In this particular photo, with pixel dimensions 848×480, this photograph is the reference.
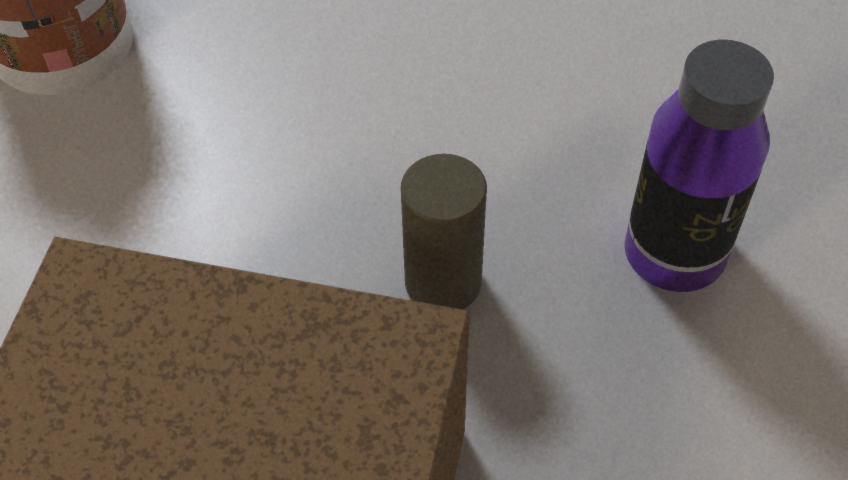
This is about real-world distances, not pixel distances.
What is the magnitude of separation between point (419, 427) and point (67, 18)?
26.9cm

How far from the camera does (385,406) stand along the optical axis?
1.121 feet

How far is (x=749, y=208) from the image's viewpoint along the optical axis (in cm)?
49.1

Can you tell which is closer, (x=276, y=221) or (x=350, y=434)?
(x=350, y=434)

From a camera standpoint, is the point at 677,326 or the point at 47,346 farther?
the point at 677,326

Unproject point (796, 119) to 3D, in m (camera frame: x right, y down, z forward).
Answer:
(0.167, -0.054, 0.519)

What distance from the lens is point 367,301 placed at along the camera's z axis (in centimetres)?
36.3

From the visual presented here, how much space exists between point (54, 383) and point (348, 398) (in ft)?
0.291

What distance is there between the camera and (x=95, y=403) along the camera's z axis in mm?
343

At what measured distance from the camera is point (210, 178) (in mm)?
504

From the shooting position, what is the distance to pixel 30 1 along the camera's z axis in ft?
1.593

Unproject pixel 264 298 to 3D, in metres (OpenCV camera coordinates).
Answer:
(-0.050, 0.018, 0.364)

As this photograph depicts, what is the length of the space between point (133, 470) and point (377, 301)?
8.9 centimetres

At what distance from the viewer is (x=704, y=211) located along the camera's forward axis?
422 mm

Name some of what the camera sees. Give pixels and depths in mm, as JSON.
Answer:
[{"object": "cylinder", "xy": [443, 230], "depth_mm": 415}]

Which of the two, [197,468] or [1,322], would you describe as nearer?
[197,468]

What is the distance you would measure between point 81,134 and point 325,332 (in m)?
0.218

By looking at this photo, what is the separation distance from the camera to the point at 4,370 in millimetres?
350
